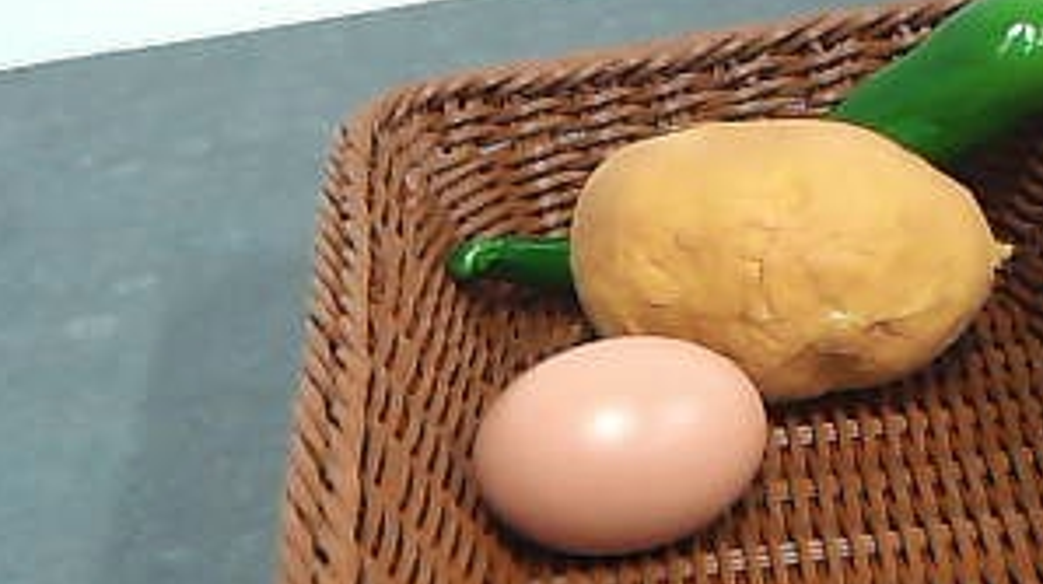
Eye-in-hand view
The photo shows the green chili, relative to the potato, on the right.
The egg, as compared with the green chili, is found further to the left in the image.
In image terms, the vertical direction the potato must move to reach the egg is down.
